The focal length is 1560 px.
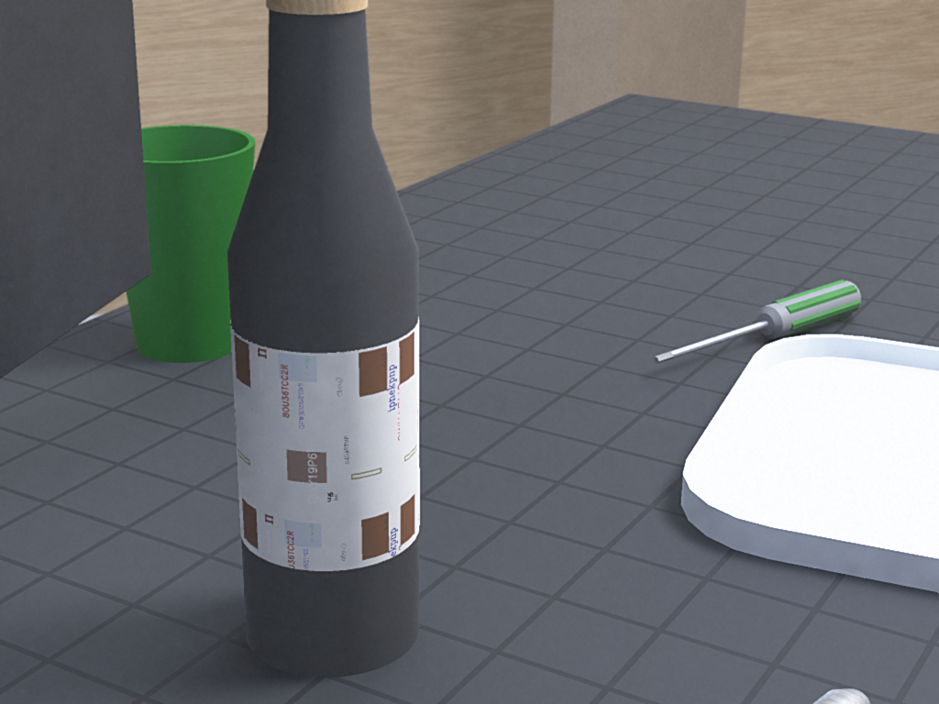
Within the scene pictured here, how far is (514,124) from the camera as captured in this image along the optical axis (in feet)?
10.978

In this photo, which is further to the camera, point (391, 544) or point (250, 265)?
point (391, 544)

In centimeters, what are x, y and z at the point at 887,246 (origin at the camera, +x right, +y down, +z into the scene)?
(25.6, -6.5, 95.5)

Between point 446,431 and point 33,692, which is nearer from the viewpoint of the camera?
point 33,692

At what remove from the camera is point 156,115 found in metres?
2.970

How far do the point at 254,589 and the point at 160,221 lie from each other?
268 mm

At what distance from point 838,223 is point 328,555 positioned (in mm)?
594

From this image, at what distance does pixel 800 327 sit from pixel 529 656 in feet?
1.107

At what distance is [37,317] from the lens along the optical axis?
50.7 centimetres

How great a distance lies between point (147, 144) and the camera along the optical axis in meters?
0.780

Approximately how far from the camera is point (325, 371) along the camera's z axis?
1.553ft

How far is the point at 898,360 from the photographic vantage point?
0.765 meters

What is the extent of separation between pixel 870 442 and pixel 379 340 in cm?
29.2

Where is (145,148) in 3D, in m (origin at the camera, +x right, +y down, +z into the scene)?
(-0.162, -0.102, 0.780)

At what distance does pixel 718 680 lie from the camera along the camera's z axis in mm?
514

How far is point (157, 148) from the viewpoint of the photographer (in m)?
0.784

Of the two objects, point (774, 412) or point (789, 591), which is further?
point (774, 412)

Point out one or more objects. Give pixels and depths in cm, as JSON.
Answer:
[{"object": "cup", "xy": [189, 239], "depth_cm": 73.7}]
